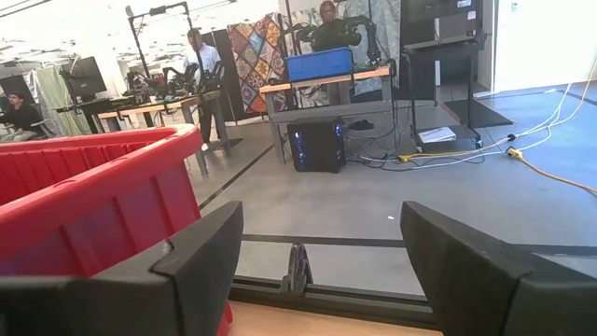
Does point (270, 86) fall at a range of less than 1 m from the camera?

No

What's the camera's distance to point (432, 53)?

2.6 m

Is point (358, 212) set back farther from the camera than point (445, 143)?

No

Estimate the camera's range to point (330, 253).

1.7 m

How far is point (270, 86) to point (308, 144)?

0.7 m

Report the depth value at point (308, 144).

2.8 m

Roughly how far is point (432, 53) from point (445, 143) in the actual scene?

0.8 m

